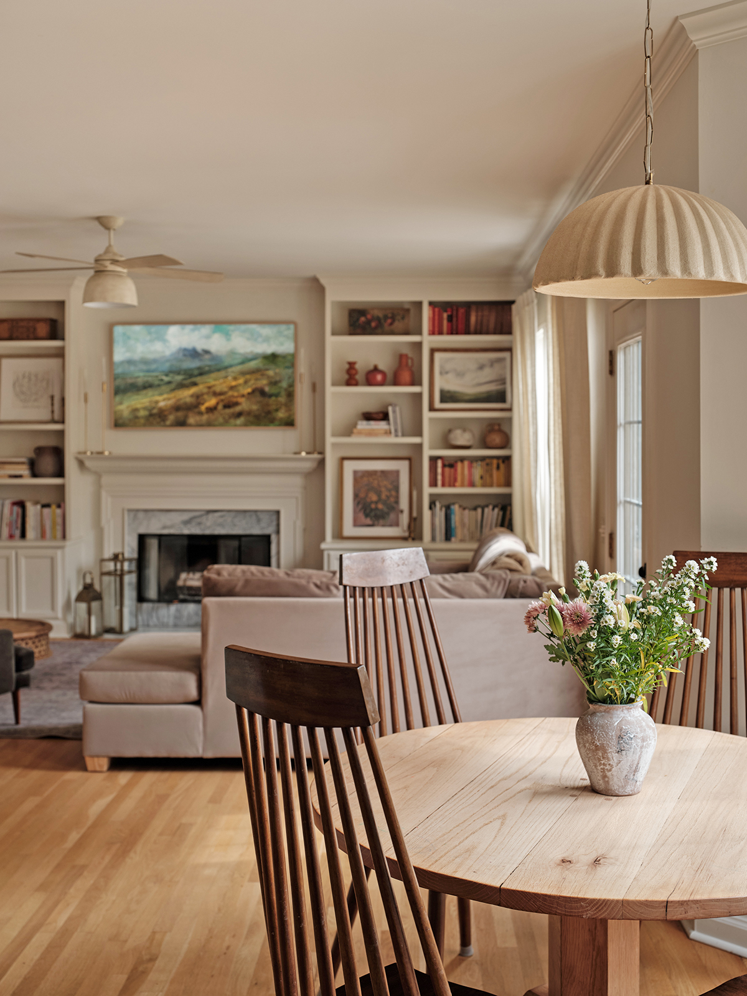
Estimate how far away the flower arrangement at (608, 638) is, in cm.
147.0
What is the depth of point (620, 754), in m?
1.480
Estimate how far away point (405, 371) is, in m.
6.465
